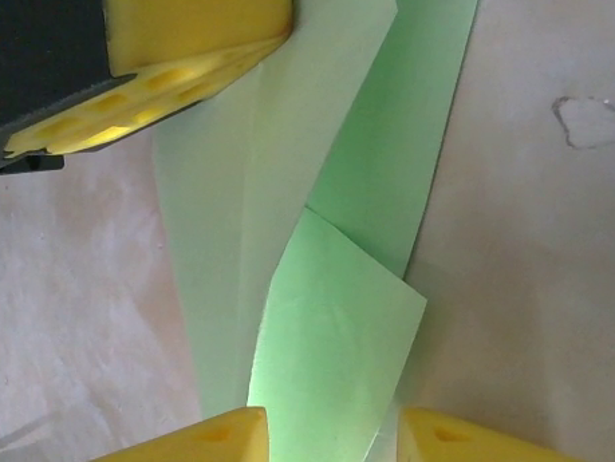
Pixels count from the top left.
1. How far off is the spot at pixel column 611, row 327 from whoever took this picture?
(A) 153 millimetres
(B) 104 millimetres
(C) 71 millimetres
(C) 71 millimetres
2. How far off is the spot at pixel column 82, row 60 from whoever took this picture?
(A) 188 millimetres
(B) 87 millimetres
(C) 403 millimetres
(B) 87 millimetres
3. How far off is the spot at pixel column 300, row 235 from whoever took this picture?
(A) 501 millimetres
(B) 115 millimetres
(C) 55 millimetres
(D) 240 millimetres
(B) 115 millimetres
4. How far off is the spot at pixel column 584, row 137 from whoever took this picture?
(A) 104 millimetres
(B) 72 millimetres
(B) 72 millimetres
